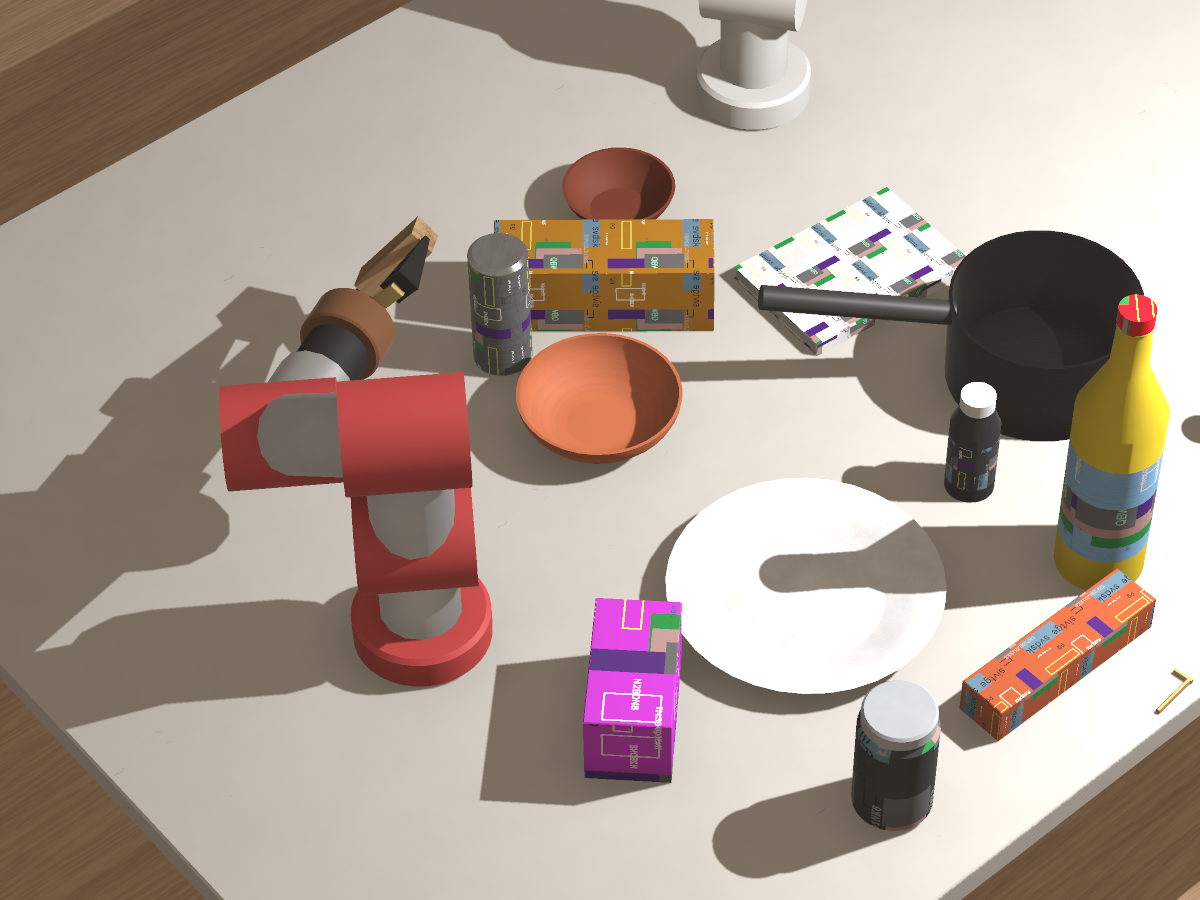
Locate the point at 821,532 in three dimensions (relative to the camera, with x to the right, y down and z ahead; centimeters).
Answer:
(18.9, 7.0, 272.5)

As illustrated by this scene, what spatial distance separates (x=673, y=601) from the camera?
8.713ft

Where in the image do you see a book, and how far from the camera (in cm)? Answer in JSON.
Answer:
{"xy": [854, 261], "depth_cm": 293.0}

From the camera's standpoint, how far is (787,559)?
270.7 centimetres

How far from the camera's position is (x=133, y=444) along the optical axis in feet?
9.223

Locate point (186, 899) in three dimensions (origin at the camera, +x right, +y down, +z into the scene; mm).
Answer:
(-431, 469, 3338)

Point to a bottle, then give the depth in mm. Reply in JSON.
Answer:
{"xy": [973, 444], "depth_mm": 2697}

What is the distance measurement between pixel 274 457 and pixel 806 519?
464mm

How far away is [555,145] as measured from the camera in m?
3.063

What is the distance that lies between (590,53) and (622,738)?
0.885m

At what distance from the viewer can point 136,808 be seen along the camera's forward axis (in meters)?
2.550

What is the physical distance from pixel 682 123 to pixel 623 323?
285 millimetres

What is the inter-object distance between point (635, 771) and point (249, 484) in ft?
1.310

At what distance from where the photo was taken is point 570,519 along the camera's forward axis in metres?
2.746

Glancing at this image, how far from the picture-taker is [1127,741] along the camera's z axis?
2.579 m

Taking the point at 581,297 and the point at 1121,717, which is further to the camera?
the point at 581,297

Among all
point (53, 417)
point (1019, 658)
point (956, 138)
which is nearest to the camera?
point (1019, 658)

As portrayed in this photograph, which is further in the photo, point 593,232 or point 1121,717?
point 593,232

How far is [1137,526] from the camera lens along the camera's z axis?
262.8 centimetres
